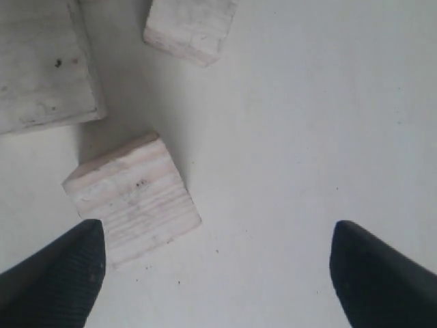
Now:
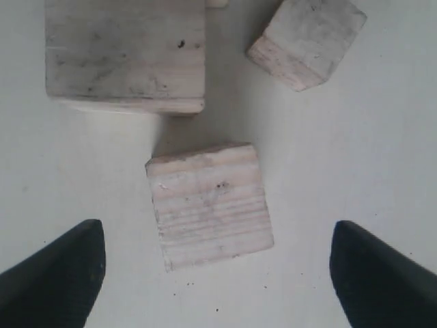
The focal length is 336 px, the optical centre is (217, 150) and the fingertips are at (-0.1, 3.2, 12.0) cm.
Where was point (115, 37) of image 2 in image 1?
out of view
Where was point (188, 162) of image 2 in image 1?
[103, 170]
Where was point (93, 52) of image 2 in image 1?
out of view
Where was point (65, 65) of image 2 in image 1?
out of view
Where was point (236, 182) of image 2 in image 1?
[153, 176]
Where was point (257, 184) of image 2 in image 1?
[174, 173]
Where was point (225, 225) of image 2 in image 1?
[153, 217]
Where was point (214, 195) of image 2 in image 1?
[135, 194]
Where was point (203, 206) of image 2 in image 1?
[128, 206]
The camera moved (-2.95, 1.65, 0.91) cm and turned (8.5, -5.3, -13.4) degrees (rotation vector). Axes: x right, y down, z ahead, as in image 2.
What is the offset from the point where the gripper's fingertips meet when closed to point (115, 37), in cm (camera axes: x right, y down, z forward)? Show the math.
In image 1: out of view, so can't triangulate
Estimated depth ≈ 12.9 cm
Right of the camera = (x - centre x) · depth / focal length = (115 - 217) · 12.9 / 336 = -3.9 cm
Down from the camera = (y - centre y) · depth / focal length = (37 - 150) · 12.9 / 336 = -4.3 cm
From the fingertips = (right, down, depth) - fingertips = (-3.9, -4.3, 12.9) - (-0.1, 3.2, 12.0) = (-3.8, -7.5, 0.9) cm
Would closing now pinch that exact spot? no
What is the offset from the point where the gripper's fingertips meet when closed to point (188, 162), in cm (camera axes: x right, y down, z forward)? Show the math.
In image 1: (103, 170)
Lens distortion: small
Corrected for the turn = (103, 170) rotated by (-8.5, 5.3, 13.4) degrees = (128, 196)
Disparity in x = 128 - 188 = -60 px
Pixels from centre = 128 - 217 = -89 px
Depth = (focal length · move right - pixels from centre · move ahead) / disparity = (336 · (-2.95) - (-89) · 0.91) / (-60) = (-991.2 - (-80.99)) / (-60) = -910.21 / (-60) = 15.2 cm
Right of the camera = (x - centre x) · depth / focal length = (188 - 217) · 15.2 / 336 = -1.3 cm
Down from the camera = (y - centre y) · depth / focal length = (162 - 150) · 15.2 / 336 = 0.5 cm
From the fingertips = (right, down, depth) - fingertips = (-1.3, 0.5, 15.2) - (-0.1, 3.2, 12.0) = (-1.2, -2.7, 3.2) cm
Would closing now pinch that exact spot? no
